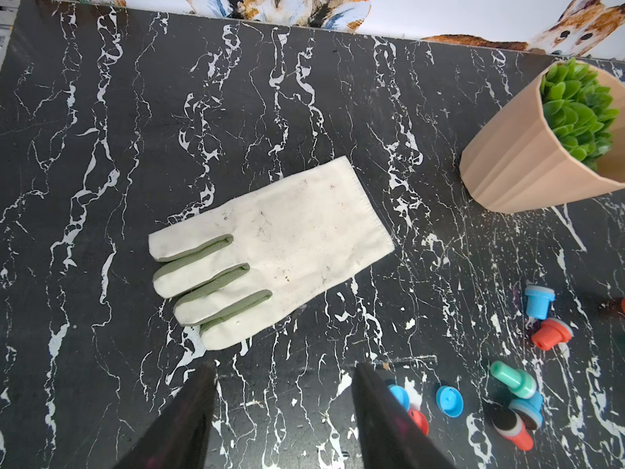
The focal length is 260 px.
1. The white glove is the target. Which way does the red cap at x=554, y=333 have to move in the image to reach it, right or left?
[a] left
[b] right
a
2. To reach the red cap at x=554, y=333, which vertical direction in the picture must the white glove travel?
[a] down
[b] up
a
